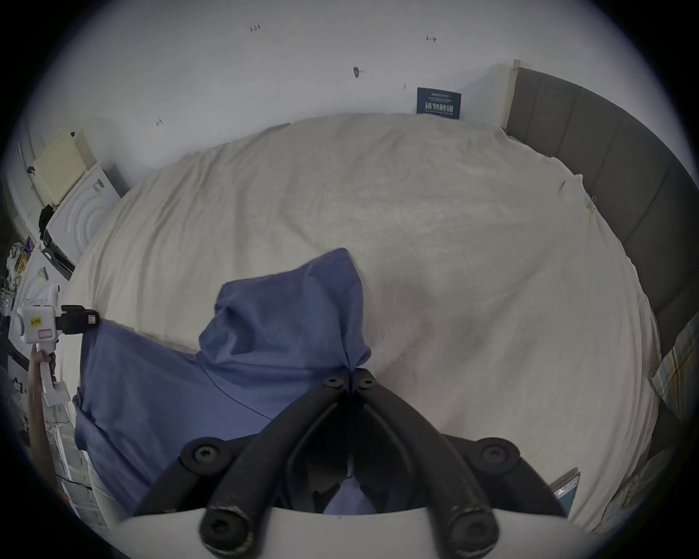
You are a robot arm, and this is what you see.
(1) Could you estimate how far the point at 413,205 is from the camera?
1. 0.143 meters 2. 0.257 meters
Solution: 2
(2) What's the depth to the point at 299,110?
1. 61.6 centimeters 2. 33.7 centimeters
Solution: 1
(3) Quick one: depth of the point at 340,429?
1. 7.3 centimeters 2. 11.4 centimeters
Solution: 1
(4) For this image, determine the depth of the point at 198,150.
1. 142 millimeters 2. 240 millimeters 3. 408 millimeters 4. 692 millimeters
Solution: 4
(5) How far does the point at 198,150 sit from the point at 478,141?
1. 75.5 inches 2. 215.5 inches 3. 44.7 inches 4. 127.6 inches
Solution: 3
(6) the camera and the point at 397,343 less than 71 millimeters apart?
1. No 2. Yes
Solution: 1
